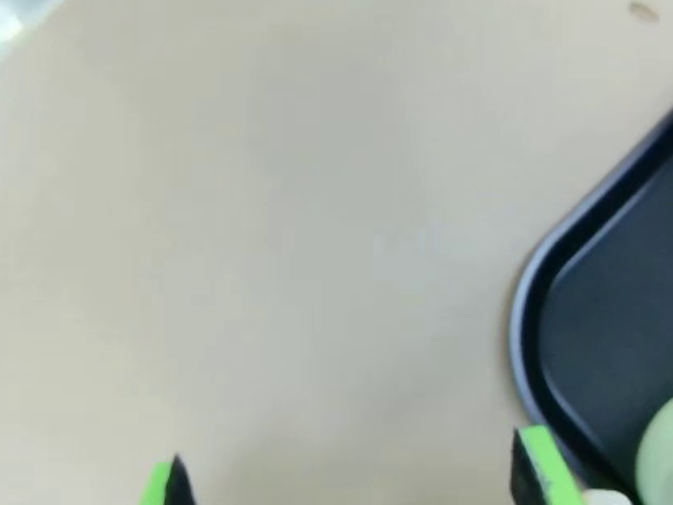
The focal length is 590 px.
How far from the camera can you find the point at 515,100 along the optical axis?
0.252 m

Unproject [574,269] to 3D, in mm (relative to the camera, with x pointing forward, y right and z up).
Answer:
(235, 99, -7)

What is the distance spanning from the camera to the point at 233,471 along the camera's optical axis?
247mm

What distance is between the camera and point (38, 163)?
0.291 m

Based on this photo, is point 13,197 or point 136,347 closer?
point 136,347

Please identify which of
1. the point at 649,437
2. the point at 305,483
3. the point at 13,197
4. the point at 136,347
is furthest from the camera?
the point at 13,197

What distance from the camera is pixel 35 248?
0.926 feet

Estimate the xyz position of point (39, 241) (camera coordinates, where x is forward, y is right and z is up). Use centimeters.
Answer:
(28.2, -15.3, 0.5)

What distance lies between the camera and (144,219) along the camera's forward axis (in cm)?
27.3

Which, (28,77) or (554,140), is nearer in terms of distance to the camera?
(554,140)

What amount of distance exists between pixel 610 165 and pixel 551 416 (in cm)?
11.0

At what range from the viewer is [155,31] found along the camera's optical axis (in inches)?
11.44

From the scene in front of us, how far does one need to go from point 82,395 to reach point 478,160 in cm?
21.4

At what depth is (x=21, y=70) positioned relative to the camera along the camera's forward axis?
30.4 cm

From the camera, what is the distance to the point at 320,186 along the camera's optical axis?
0.857ft

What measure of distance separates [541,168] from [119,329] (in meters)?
0.205

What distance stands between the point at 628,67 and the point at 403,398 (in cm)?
18.1

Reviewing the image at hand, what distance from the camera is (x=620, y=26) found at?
0.817 ft

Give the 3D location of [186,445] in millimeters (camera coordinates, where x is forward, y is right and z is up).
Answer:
(253, -67, -87)

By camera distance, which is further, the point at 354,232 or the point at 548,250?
the point at 354,232

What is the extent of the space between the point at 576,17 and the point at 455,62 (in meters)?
0.065

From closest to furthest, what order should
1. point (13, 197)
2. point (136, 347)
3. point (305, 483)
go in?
1. point (305, 483)
2. point (136, 347)
3. point (13, 197)

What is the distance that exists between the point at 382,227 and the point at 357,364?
0.059 m
